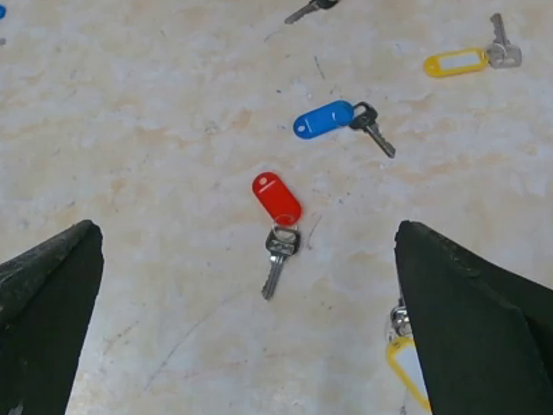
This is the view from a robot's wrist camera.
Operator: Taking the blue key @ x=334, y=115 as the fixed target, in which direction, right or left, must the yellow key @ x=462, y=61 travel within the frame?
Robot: Left.
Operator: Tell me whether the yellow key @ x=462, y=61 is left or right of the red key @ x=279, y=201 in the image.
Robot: Right.
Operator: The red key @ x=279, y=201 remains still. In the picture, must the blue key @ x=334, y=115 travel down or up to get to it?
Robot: Down.
